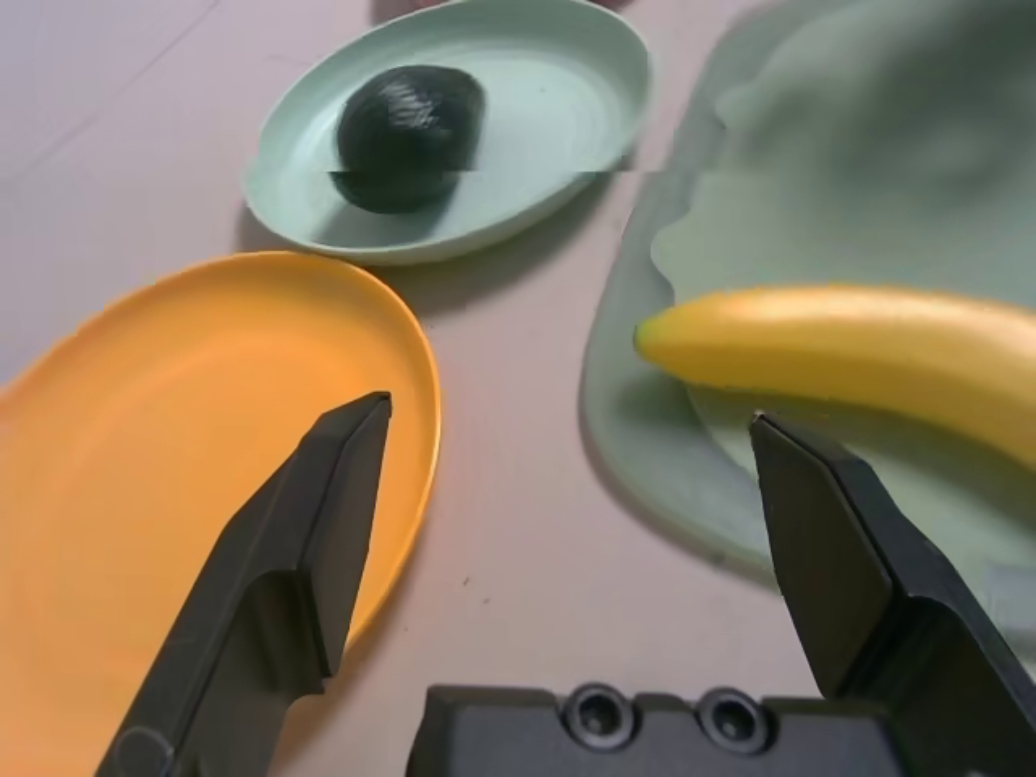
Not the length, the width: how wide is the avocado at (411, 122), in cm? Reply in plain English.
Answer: The avocado at (411, 122) measures 5.8 cm across.
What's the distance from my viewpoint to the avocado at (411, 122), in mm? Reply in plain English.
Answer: The camera sees the avocado at (411, 122) at a depth of 259 mm.
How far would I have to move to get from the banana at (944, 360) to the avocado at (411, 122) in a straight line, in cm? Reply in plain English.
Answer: The real-world distance between the banana at (944, 360) and the avocado at (411, 122) is approximately 20.7 cm.
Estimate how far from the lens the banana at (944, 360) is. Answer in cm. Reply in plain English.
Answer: From the lens, the banana at (944, 360) is about 16.1 cm away.
